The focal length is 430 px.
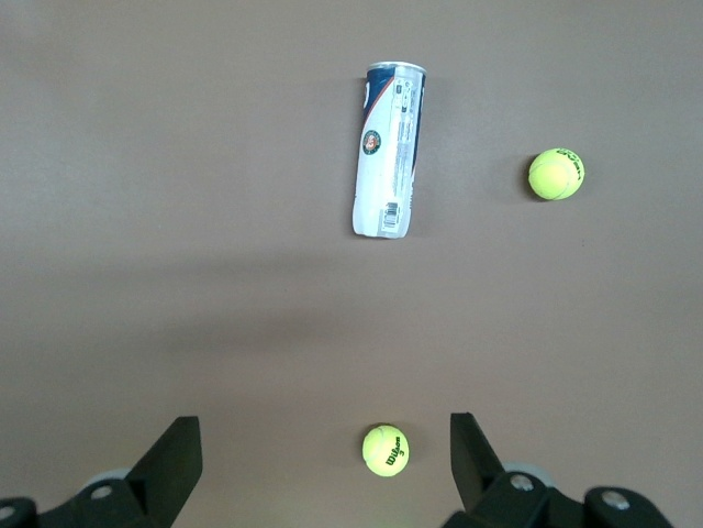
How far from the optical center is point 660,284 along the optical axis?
2.007 ft

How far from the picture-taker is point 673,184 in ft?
1.93

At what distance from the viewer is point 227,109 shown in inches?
22.49

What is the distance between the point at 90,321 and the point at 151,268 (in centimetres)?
12.3

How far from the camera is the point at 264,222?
597mm

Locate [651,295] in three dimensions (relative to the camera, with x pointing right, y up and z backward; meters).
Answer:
(0.435, -0.043, -0.615)

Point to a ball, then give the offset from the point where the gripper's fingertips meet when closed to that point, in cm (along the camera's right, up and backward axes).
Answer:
(557,175), offset (26.8, 17.4, -37.0)

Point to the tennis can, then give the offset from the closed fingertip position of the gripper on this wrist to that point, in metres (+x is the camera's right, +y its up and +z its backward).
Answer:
(390, 150), offset (0.055, 0.201, -0.355)

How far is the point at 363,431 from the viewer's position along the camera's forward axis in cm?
64.8

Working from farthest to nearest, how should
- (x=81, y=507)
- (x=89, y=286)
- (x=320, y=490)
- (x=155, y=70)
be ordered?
(x=320, y=490) → (x=89, y=286) → (x=155, y=70) → (x=81, y=507)

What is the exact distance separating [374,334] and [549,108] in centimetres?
39.7

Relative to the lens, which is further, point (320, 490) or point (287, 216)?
point (320, 490)

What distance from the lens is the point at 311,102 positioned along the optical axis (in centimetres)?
57.1

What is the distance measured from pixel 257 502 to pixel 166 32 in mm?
695

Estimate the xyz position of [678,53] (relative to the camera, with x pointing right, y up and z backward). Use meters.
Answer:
(0.431, 0.282, -0.561)

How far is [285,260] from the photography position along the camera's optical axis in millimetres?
606

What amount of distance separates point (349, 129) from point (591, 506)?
54.2cm

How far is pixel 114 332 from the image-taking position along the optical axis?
2.034 ft

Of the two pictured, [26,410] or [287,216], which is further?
[26,410]
